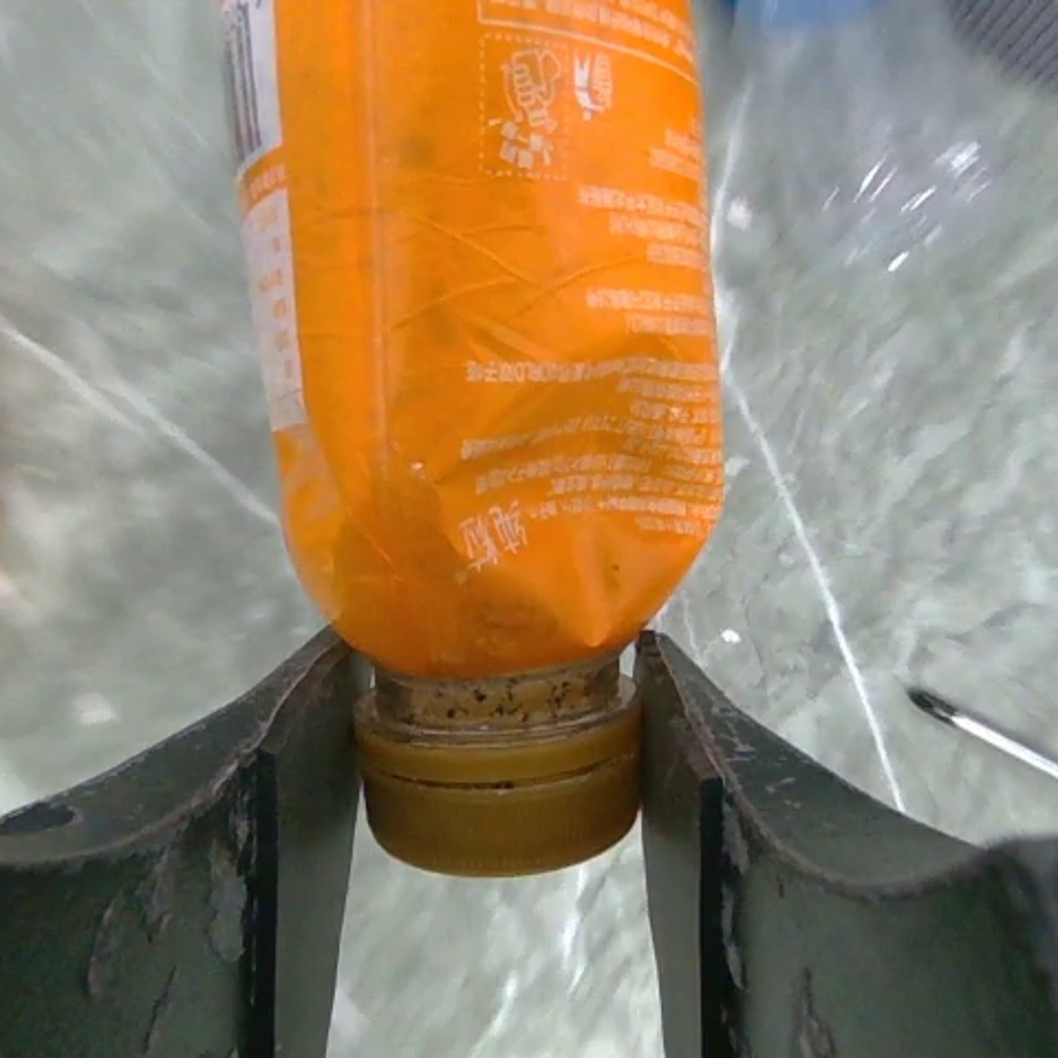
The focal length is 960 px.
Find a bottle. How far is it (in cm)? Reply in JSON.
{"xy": [468, 133], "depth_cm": 9.8}
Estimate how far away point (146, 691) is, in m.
0.285
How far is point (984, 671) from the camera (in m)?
0.304
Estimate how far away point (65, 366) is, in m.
0.295
